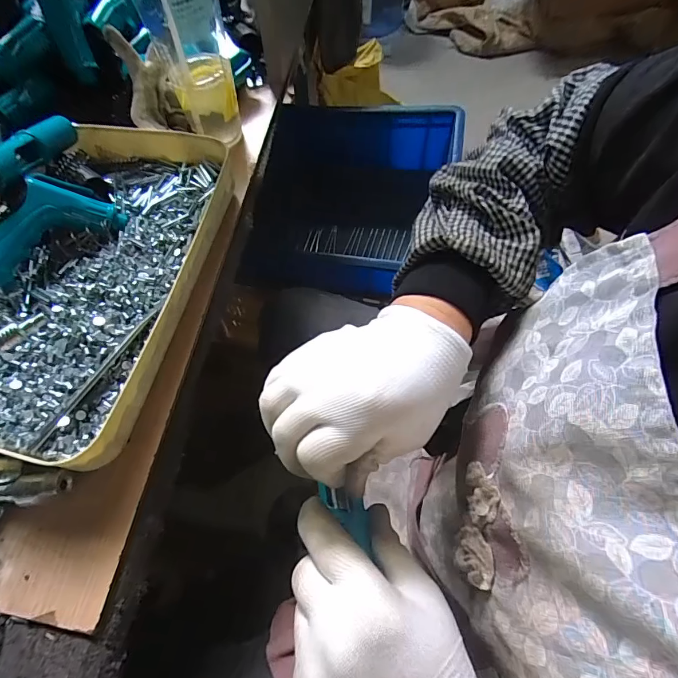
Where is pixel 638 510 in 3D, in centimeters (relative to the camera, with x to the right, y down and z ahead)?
(12.4, 7.1, 17.1)

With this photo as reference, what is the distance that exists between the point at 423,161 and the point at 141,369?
678 mm

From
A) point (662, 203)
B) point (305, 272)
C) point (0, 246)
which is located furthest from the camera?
point (305, 272)

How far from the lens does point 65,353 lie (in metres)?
0.291

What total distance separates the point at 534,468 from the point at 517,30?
1.962 m

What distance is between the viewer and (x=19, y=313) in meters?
0.324

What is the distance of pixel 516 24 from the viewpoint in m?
1.562

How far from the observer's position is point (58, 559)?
25.4 cm

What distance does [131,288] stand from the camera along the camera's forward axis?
313mm

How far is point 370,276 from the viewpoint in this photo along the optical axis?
72.2 cm

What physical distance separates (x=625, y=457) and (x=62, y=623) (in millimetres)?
329

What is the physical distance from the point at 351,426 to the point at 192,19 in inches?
14.90

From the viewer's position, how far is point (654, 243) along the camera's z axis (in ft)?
0.666

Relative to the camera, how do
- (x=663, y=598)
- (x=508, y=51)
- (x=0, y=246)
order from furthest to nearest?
(x=508, y=51), (x=0, y=246), (x=663, y=598)

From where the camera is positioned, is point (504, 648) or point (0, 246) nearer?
point (504, 648)

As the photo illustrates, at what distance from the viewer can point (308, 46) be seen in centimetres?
80.6

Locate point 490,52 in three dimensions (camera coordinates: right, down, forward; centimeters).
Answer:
(60.6, -116.2, 160.7)

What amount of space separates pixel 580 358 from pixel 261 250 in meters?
0.586

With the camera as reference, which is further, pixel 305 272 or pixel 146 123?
pixel 305 272

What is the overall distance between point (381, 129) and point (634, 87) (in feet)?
1.676

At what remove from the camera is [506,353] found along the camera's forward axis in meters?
0.261

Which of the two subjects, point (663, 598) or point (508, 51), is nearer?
point (663, 598)

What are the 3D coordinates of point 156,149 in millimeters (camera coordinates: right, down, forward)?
(-197, -204, 404)
